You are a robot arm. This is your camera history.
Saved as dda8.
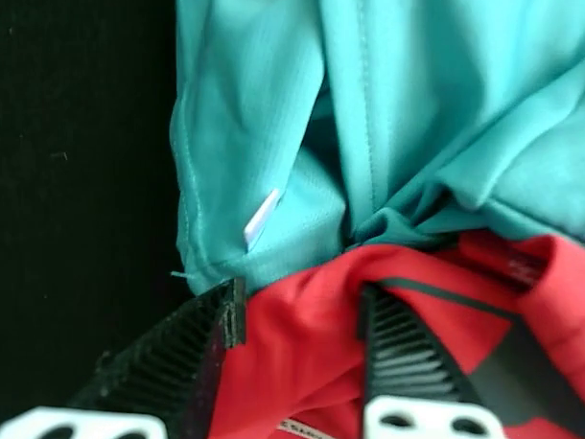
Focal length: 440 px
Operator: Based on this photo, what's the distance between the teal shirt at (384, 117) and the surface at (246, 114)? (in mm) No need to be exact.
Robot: Around 43 millimetres.
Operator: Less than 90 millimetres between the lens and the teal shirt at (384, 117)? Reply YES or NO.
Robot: NO.
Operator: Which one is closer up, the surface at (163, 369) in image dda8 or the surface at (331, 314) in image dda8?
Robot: The surface at (163, 369) in image dda8.
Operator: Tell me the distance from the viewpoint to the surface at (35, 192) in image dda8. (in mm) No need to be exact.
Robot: Around 203 millimetres.
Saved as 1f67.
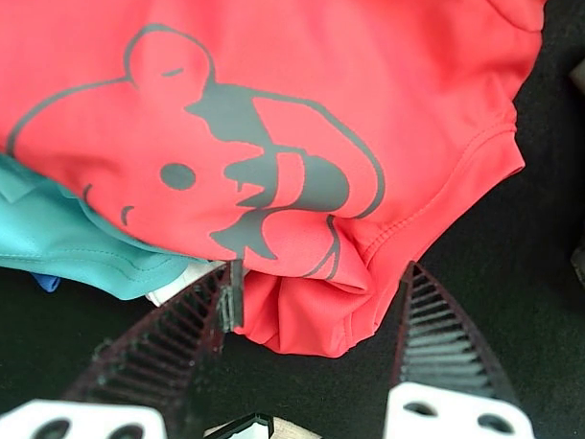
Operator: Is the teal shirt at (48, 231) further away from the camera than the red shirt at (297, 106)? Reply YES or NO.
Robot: YES.
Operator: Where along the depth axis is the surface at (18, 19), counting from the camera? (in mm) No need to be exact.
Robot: Around 127 millimetres.
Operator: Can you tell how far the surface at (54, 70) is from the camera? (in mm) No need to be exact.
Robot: Around 130 millimetres.
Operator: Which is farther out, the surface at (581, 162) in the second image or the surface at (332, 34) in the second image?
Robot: The surface at (581, 162) in the second image.
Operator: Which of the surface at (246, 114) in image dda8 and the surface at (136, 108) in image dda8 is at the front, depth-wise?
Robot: The surface at (246, 114) in image dda8.
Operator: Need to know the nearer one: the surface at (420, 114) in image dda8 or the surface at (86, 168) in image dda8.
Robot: The surface at (420, 114) in image dda8.
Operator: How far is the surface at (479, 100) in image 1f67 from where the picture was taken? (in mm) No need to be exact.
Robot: Around 216 millimetres.
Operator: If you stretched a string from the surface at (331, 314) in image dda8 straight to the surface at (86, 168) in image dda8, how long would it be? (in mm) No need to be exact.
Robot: Around 138 millimetres.
